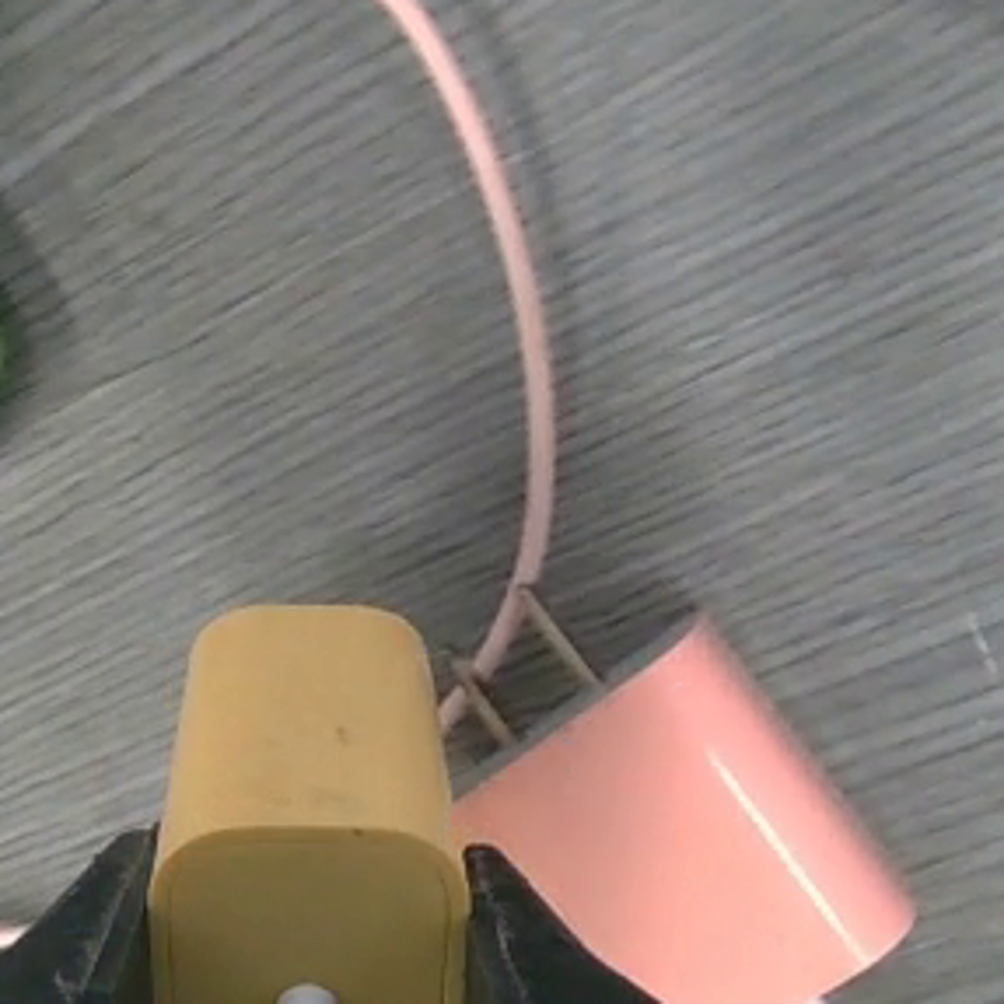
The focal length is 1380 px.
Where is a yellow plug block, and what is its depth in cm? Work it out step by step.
Position in the image: (306, 886)
Endpoints: (152, 895), (467, 895)
Size in pixels = 467 − 152 = 315 px
Actual size ≈ 2.7 cm
Depth = focal length × actual size / size in pixels = 1380 × 2.7 / 315 = 11.8 cm
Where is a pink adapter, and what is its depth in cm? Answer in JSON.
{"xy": [683, 834], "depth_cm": 15.4}
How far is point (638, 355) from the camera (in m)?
0.170
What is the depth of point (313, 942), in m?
0.119
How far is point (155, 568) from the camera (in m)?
0.195
